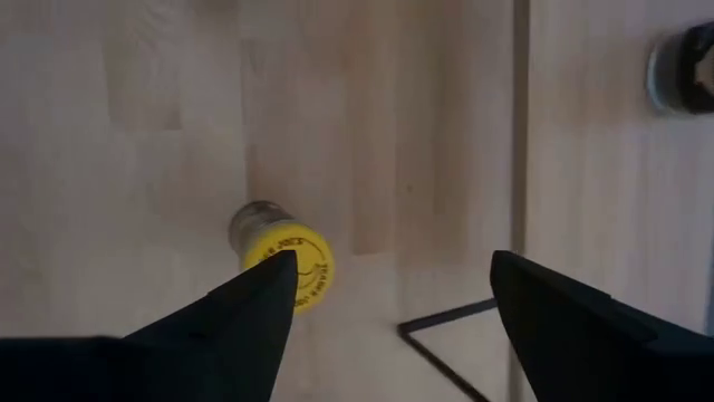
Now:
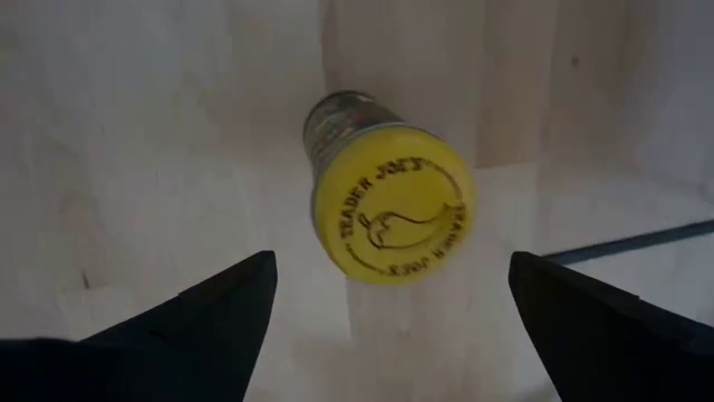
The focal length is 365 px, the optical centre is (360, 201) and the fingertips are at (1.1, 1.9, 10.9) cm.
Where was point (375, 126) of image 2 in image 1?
[278, 221]
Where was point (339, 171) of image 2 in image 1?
[257, 245]
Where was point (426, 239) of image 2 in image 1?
[307, 284]
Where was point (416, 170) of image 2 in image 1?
[299, 244]
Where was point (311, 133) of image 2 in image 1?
[236, 227]
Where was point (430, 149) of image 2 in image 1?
[307, 234]
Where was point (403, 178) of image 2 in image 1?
[292, 248]
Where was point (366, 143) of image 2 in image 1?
[272, 230]
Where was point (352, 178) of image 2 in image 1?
[264, 248]
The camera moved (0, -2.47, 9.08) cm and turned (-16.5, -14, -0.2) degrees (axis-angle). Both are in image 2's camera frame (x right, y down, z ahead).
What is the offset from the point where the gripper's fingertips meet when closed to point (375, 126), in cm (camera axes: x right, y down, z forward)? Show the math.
In image 1: (278, 221)
Lens distortion: small, but the parallax is too slight for a reliable depth
Depth by eye ≈ 10.4 cm
Right of the camera = (x - centre x) × depth / focal length = (375 - 360) × 10.4 / 365 = 0.4 cm
Down from the camera = (y - centre y) × depth / focal length = (126 - 201) × 10.4 / 365 = -2.1 cm
From the fingertips = (right, down, depth) - fingertips = (0.4, -2.1, 10.4) - (1.1, 1.9, 10.9) = (-0.7, -4.0, -0.5) cm
If I closed now, would that point be between the fingertips? no
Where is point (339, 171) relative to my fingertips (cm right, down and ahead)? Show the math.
In image 1: (257, 245)
Lens distortion: small
Without the rotation = (257, 245) rotated by (16.5, 14, 0.2) degrees = (349, 139)
Disparity in y = 139 - 171 = -32 px
Pixels from centre = 139 - 201 = -62 px
Depth = (focal length × move down - pixels from centre × move ahead) / disparity = (365 × (-2.47) - (-62) × 9.08) / (-32) = (-901.55 - (-562.96)) / (-32) = -338.59 / (-32) = 10.6 cm
Right of the camera = (x - centre x) × depth / focal length = (339 - 360) × 10.6 / 365 = -0.6 cm
Down from the camera = (y - centre y) × depth / focal length = (171 - 201) × 10.6 / 365 = -0.9 cm
From the fingertips = (right, down, depth) - fingertips = (-0.6, -0.9, 10.6) - (1.1, 1.9, 10.9) = (-1.7, -2.8, -0.3) cm
If I closed now, would that point be between the fingertips? no
